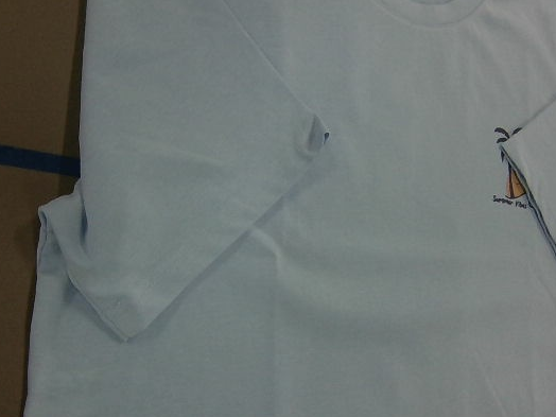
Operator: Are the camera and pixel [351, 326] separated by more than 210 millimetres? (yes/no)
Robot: yes
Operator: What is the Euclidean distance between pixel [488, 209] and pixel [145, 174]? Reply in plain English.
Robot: Looks like 273 millimetres.
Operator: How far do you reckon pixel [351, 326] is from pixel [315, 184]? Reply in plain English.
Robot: I'd say 97 millimetres.
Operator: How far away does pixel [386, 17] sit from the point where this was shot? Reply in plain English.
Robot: Maybe 372 millimetres.
